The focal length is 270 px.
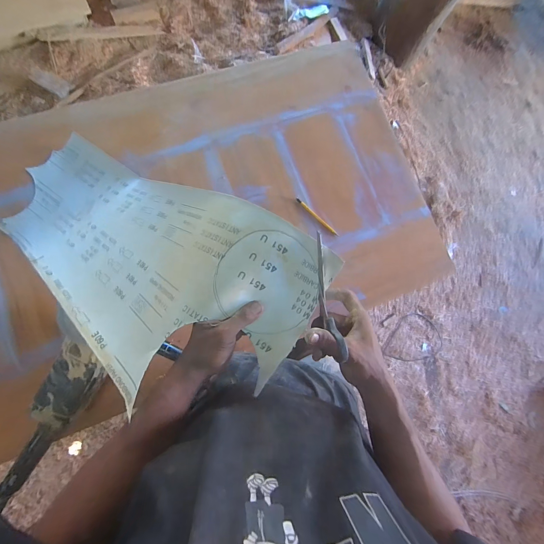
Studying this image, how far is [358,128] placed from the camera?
82.5 centimetres

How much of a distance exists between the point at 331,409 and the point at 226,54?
1.723 metres

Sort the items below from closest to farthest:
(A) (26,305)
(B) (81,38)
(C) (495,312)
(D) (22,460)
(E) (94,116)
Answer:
1. (D) (22,460)
2. (A) (26,305)
3. (E) (94,116)
4. (B) (81,38)
5. (C) (495,312)

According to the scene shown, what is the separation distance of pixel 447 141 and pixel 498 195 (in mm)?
579

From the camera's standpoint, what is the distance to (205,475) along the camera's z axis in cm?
21.8

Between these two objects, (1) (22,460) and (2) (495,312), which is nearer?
(1) (22,460)

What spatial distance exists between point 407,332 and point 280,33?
6.000ft

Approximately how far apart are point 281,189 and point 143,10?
4.968ft

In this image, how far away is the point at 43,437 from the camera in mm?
575

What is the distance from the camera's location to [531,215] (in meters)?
2.079

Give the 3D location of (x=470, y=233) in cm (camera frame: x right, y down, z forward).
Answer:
(137.9, -26.8, 190.7)

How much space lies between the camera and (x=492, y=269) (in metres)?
1.934

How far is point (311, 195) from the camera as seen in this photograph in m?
0.778

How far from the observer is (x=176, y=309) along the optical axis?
0.373 m

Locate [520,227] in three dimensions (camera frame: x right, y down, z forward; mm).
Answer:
(1861, -332, 2057)

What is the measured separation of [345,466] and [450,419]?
1.685 m

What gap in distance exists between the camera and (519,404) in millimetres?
1740

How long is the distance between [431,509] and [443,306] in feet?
5.541

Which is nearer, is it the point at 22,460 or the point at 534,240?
the point at 22,460

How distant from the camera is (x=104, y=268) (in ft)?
1.737

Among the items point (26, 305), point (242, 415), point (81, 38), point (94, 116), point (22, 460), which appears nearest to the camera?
point (242, 415)

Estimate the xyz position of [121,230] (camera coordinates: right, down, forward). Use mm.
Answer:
(-322, -90, 587)

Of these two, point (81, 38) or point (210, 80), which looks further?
point (81, 38)
